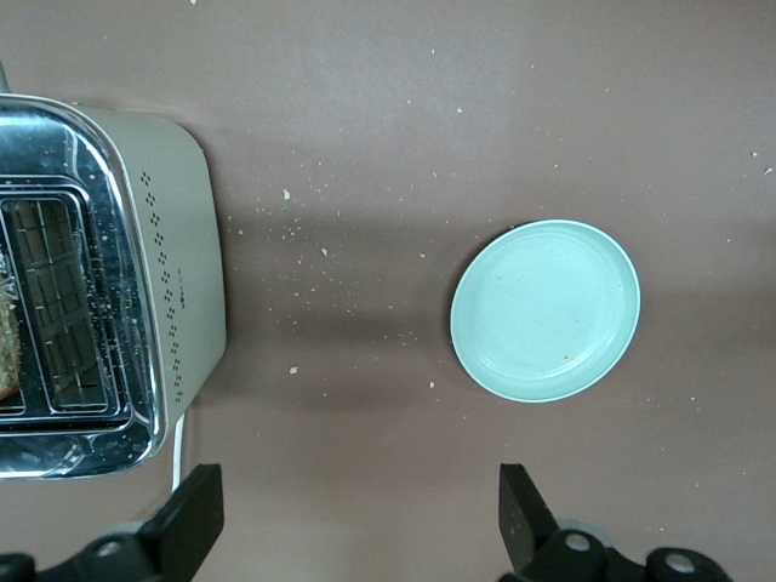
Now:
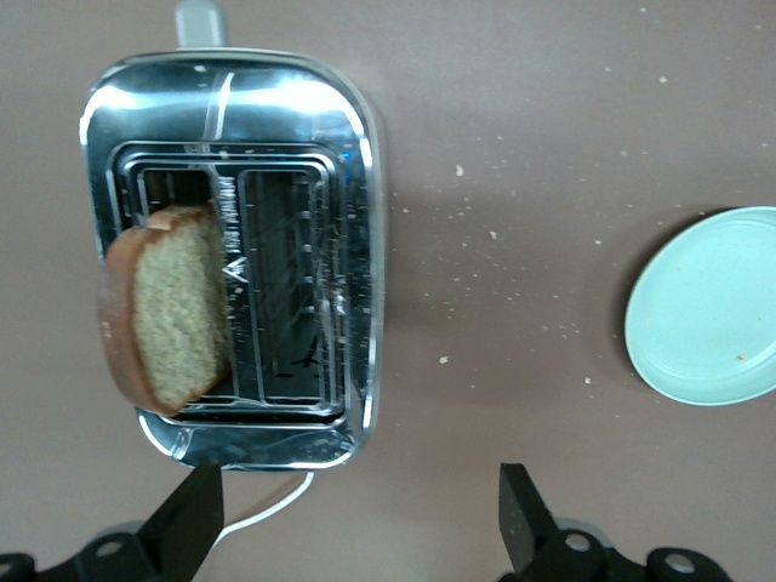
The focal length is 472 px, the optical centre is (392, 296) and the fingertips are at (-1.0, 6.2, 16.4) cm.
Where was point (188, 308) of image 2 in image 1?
out of view
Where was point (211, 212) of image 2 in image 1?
out of view
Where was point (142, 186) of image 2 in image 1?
out of view
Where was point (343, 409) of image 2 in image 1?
[130, 412]
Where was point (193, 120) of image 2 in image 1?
out of view
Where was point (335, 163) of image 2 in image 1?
[86, 191]
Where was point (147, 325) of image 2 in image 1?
out of view
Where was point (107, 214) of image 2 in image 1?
out of view
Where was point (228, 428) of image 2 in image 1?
[19, 437]
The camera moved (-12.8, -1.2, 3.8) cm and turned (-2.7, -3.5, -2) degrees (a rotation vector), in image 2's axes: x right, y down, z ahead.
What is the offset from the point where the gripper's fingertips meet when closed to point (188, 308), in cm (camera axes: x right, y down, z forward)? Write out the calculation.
In image 1: out of view, so can't triangulate
Depth ≈ 25.6 cm
Right of the camera = (x - centre x) · depth / focal length = (188 - 392) · 25.6 / 472 = -11.1 cm
Down from the camera = (y - centre y) · depth / focal length = (308 - 296) · 25.6 / 472 = 0.7 cm
Offset = (right, down, depth) - fingertips = (-11.1, 0.7, 25.6) - (-1.0, 6.2, 16.4) = (-10.1, -5.5, 9.2) cm
If I closed now, would that point be between the fingertips? no
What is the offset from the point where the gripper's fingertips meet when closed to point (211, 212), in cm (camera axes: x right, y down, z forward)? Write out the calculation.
In image 1: out of view, so can't triangulate
Depth ≈ 26.7 cm
Right of the camera = (x - centre x) · depth / focal length = (211 - 392) · 26.7 / 472 = -10.2 cm
Down from the camera = (y - centre y) · depth / focal length = (212 - 296) · 26.7 / 472 = -4.8 cm
Offset = (right, down, depth) - fingertips = (-10.2, -4.8, 26.7) - (-1.0, 6.2, 16.4) = (-9.2, -11.0, 10.3) cm
If I closed now, would that point be between the fingertips? no
